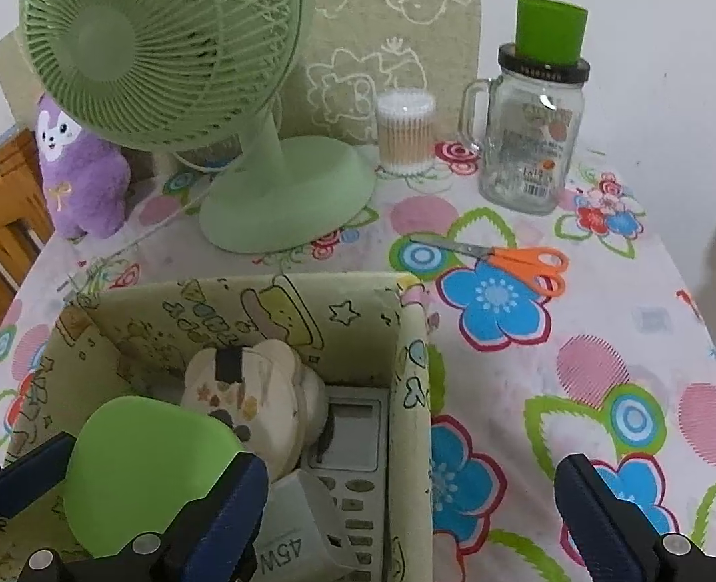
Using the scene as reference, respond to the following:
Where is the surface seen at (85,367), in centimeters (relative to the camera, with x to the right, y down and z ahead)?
(-15.7, 3.6, 19.3)

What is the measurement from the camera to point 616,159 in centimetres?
42.9

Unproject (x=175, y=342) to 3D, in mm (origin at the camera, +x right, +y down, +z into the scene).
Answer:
(-100, 25, 207)

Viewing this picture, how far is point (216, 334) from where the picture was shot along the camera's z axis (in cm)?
20.1

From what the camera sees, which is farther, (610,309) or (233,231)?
(233,231)

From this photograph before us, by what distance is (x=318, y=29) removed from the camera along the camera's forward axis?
0.35m

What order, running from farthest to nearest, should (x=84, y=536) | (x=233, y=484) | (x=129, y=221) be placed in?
(x=129, y=221), (x=84, y=536), (x=233, y=484)

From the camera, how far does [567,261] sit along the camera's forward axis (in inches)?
11.59

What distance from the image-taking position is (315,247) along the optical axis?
1.098 feet

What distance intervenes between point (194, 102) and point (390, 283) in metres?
0.16

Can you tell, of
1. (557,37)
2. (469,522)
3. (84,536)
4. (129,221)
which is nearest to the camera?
(84,536)

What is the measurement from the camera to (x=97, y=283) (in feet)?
1.16

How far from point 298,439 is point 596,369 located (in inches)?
7.51

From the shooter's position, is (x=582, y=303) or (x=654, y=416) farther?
(x=582, y=303)

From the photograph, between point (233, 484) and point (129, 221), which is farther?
point (129, 221)

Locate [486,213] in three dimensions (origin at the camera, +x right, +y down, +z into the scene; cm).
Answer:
(10.9, -6.9, 34.1)

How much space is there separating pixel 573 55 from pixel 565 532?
312 millimetres

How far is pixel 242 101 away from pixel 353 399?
0.613 feet

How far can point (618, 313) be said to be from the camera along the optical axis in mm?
256

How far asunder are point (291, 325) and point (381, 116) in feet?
0.81

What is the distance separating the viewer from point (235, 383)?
0.622 ft

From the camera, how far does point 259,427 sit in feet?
0.57

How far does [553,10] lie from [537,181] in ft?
0.47
